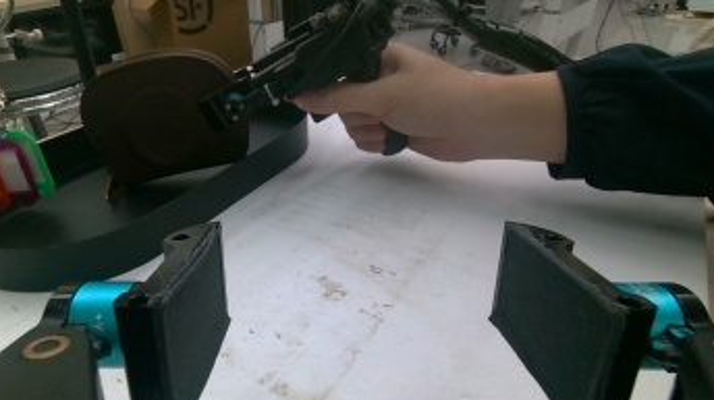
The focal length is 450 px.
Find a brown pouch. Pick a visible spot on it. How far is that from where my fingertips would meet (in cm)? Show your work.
Where the fingertips would meet: pixel (360, 278), depth ~ 11.4 cm
Brown pouch: pixel (154, 139), depth ~ 31.5 cm
Ahead = object depth - fingertip depth = 31.5 - 11.4 = 20.1 cm
Right of the fingertips ~ -12.7 cm
Down from the fingertips ~ -8.4 cm
Straight-line distance = sqrt(ahead**2 + right**2 + down**2) = sqrt(20.1**2 + (-12.7)**2 + (-8.4)**2) = 25.2 cm
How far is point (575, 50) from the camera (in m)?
2.701
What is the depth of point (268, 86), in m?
0.291
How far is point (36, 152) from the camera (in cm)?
29.1
